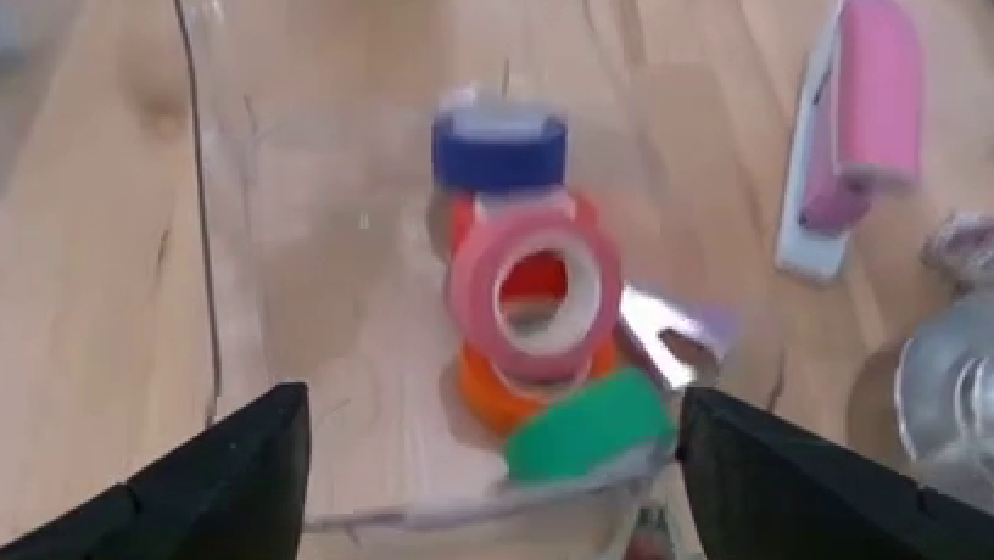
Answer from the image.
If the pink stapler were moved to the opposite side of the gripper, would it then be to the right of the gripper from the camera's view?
no
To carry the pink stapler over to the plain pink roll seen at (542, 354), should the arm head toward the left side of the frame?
yes
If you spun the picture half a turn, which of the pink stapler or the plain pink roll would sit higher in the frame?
the plain pink roll
